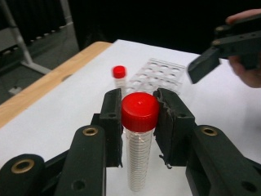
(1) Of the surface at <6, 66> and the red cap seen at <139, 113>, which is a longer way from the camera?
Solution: the surface at <6, 66>
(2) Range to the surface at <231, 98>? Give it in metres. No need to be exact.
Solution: about 0.39 m
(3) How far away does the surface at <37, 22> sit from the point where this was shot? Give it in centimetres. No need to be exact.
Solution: about 204 cm
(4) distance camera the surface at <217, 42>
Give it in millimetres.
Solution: about 198 mm
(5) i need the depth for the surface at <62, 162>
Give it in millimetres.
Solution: about 67 mm
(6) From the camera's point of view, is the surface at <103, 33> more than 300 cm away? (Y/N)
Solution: N
